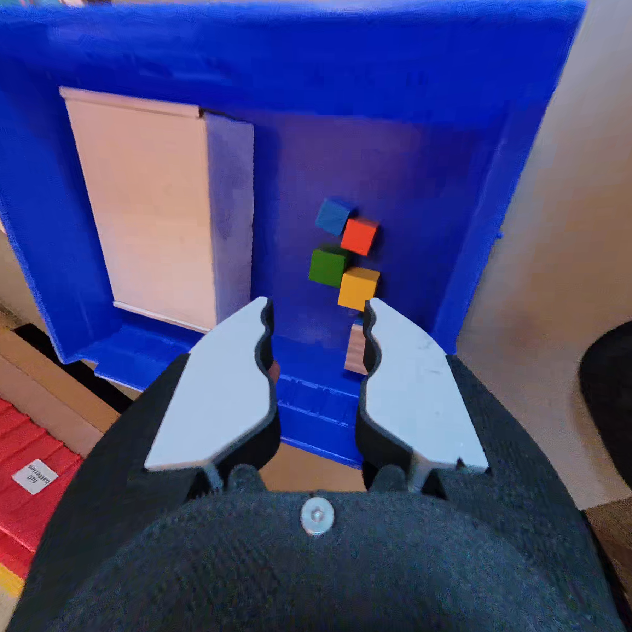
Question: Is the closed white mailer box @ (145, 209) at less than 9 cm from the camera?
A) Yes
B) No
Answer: B

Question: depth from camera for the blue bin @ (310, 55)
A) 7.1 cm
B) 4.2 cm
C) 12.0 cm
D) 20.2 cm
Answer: C

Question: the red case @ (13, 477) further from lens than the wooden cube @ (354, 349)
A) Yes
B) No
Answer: A

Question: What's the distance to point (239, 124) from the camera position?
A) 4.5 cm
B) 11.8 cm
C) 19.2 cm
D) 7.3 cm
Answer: C

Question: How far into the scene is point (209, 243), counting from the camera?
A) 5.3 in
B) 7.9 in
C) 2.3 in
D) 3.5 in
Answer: B

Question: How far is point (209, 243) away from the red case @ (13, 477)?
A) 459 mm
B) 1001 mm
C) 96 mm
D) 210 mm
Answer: A

